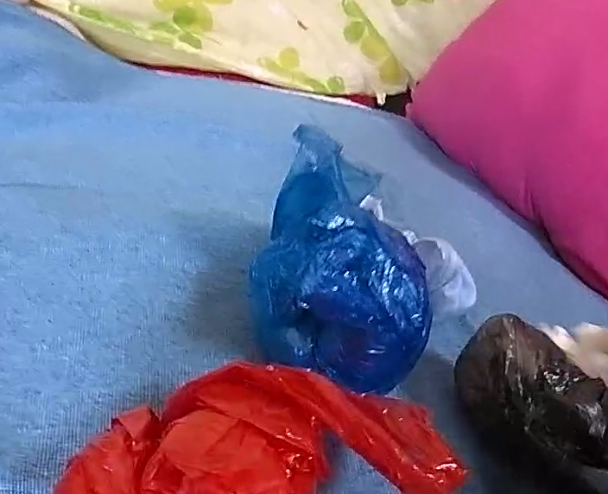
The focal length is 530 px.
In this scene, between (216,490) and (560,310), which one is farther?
(560,310)

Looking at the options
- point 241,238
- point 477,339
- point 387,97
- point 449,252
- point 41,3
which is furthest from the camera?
point 387,97

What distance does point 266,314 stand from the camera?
7.29 inches

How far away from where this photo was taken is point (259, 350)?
0.20 meters

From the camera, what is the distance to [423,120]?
607mm

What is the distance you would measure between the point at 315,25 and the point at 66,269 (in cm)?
61.6

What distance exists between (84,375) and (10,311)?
45mm

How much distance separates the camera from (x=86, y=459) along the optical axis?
0.334 ft

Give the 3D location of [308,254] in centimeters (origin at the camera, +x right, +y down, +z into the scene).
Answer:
(0.2, 0.2, 17.1)

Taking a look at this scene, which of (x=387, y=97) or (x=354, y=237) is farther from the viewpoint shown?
(x=387, y=97)

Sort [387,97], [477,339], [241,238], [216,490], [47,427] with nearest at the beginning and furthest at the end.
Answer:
1. [216,490]
2. [47,427]
3. [477,339]
4. [241,238]
5. [387,97]

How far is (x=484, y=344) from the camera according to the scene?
19.6 cm

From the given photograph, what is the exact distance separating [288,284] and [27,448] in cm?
9.9

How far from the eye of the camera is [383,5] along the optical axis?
30.68 inches

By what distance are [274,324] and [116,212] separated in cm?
12.6

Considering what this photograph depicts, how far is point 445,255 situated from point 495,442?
0.282 feet

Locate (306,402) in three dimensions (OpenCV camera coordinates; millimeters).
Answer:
(1, 37, 125)

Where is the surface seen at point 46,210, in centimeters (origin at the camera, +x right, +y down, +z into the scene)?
(-12.8, -2.3, 24.7)

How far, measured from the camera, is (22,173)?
27.6cm

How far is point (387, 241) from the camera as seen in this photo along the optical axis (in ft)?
0.61

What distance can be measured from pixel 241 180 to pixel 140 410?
0.764ft

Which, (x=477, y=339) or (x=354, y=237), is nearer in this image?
(x=354, y=237)

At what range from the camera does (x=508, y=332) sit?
19.1 centimetres
